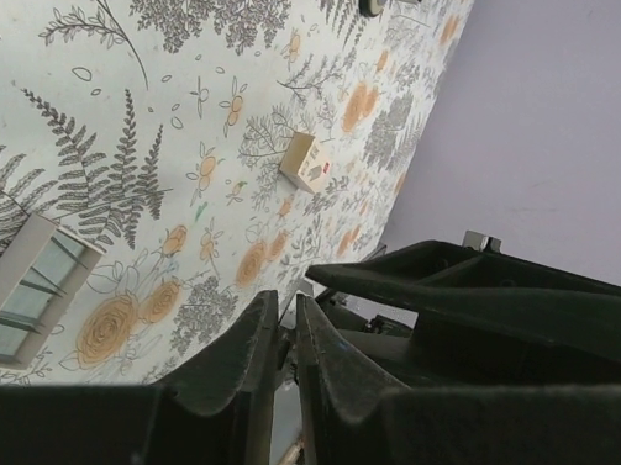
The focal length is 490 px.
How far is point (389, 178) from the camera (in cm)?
69.0
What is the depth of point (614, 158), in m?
0.706
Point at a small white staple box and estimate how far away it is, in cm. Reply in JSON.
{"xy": [306, 163], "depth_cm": 34.3}
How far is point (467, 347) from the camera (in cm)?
20.3
